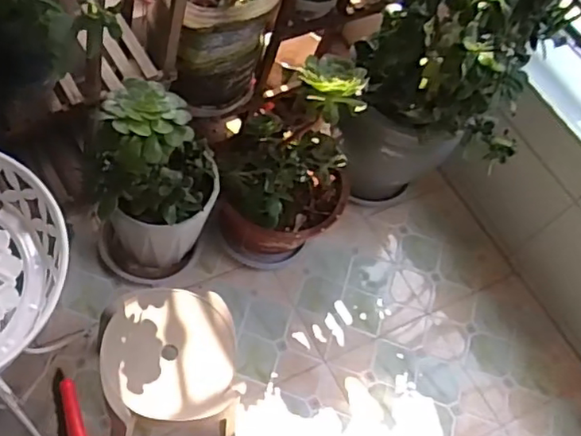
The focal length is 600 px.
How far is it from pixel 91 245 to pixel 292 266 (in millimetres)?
507

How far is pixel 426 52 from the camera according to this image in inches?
49.40

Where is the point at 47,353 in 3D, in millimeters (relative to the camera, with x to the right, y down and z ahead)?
(-504, 281, 1154)

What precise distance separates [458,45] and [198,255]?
2.385 ft

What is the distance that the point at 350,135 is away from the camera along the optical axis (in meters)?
1.495

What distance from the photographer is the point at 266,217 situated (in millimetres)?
1304

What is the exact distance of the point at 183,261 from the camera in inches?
56.82

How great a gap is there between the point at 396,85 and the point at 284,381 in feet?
2.252

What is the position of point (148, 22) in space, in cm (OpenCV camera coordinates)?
(-32.9, -44.3, 136.3)

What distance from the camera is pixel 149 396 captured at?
1.007 metres

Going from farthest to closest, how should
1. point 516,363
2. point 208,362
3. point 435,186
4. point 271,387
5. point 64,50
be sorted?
point 435,186 → point 516,363 → point 271,387 → point 208,362 → point 64,50

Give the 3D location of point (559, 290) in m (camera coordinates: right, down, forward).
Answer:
(0.630, 0.179, 1.552)

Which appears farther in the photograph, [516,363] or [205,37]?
[516,363]

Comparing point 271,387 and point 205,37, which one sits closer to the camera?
point 205,37

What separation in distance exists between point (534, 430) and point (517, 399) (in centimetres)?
7.4

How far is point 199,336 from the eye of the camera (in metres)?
1.083

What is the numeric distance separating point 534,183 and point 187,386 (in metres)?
0.958

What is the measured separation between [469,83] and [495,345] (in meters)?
0.660

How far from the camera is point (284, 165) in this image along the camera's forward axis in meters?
1.287

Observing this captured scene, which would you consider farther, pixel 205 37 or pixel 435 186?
pixel 435 186

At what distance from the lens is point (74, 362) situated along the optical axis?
1.279 m

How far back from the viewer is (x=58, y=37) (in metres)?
0.801

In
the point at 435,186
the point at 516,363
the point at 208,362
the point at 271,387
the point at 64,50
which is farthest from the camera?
the point at 435,186
